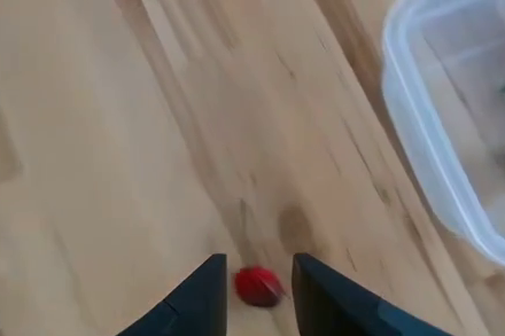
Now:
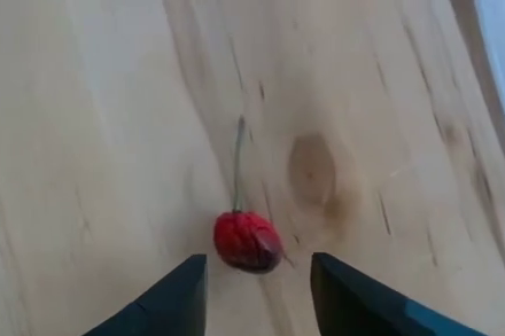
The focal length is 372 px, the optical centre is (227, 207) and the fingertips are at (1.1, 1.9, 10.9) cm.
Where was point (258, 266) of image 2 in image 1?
[269, 304]
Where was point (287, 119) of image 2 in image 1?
[274, 197]
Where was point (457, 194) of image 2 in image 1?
[396, 236]
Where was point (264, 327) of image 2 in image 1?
out of view
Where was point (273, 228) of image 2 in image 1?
[275, 275]
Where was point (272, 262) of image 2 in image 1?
[278, 300]
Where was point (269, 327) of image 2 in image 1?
out of view
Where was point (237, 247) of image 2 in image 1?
[252, 292]
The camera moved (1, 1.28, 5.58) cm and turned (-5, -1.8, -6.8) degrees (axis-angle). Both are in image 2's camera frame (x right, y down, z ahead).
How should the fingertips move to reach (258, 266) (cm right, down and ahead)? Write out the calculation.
Match in image 1: (269, 304)
Lens distortion: small
With the camera's turn undone = (269, 304) rotated by (5, 1.8, 6.8) degrees = (270, 275)
Parallax in x = 270 - 258 = 12 px
Pixels from centre = 270 - 227 = 43 px
Depth = (focal length · move right - pixels from centre · move ahead) / parallax = (372 · 1 - 43 · 5.58) / 12 = (372 - 239.94) / 12 = 132.06 / 12 = 11.0 cm
Right of the camera = (x - centre x) · depth / focal length = (258 - 227) · 11.0 / 372 = 0.9 cm
Down from the camera = (y - centre y) · depth / focal length = (266 - 207) · 11.0 / 372 = 1.7 cm
From the fingertips = (right, down, depth) - fingertips = (0.9, 1.7, 11.0) - (1.1, 1.9, 10.9) = (-0.2, -0.2, 0.1) cm
Between the fingers? yes
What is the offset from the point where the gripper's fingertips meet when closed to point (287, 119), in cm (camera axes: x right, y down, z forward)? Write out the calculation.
Match in image 1: (274, 197)
Lens distortion: small
With the camera's turn undone = (274, 197) rotated by (5, 1.8, 6.8) degrees = (289, 171)
Parallax in y = 171 - 119 = 52 px
Pixels from centre = 171 - 207 = -36 px
Depth = (focal length · move down - pixels from centre · move ahead) / parallax = (372 · 1.28 - (-36) · 5.58) / 52 = (476.16 - (-200.88)) / 52 = 677.04 / 52 = 13.0 cm
Right of the camera = (x - centre x) · depth / focal length = (287 - 227) · 13.0 / 372 = 2.1 cm
Down from the camera = (y - centre y) · depth / focal length = (119 - 207) · 13.0 / 372 = -3.1 cm
From the fingertips = (right, down, depth) - fingertips = (2.1, -3.1, 13.0) - (1.1, 1.9, 10.9) = (1.0, -5.0, 2.1) cm
Between the fingers? no
